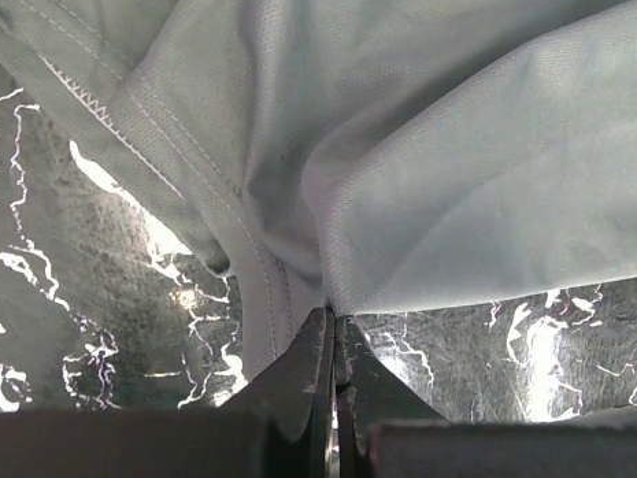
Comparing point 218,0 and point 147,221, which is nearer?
point 218,0

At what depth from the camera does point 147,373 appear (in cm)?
24.4

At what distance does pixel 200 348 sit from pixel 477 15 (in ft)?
0.578

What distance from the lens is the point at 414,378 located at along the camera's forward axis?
93 mm

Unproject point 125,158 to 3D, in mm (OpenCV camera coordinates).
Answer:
(-70, -29, 197)

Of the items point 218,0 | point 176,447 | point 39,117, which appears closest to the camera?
point 176,447

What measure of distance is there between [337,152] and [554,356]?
0.169 m

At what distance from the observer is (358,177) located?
15.7cm

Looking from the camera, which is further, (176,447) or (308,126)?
(308,126)

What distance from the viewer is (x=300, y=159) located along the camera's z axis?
0.637ft

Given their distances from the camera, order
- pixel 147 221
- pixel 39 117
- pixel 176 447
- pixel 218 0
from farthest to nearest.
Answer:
1. pixel 147 221
2. pixel 39 117
3. pixel 218 0
4. pixel 176 447

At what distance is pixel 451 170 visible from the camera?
0.169m

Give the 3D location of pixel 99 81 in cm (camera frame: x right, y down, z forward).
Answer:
(-7.3, -5.3, 18.4)

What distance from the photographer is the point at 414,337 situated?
0.836ft

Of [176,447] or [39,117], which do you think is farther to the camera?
[39,117]

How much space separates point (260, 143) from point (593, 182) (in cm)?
12.5

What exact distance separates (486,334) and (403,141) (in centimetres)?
13.9

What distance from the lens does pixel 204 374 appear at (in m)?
0.249

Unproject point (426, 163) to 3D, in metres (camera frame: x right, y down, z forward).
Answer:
(0.033, -0.023, 0.164)

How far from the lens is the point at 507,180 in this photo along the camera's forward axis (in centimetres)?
18.1

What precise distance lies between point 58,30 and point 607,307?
26.6 centimetres

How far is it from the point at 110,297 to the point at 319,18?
0.458 ft

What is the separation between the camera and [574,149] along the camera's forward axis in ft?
0.618
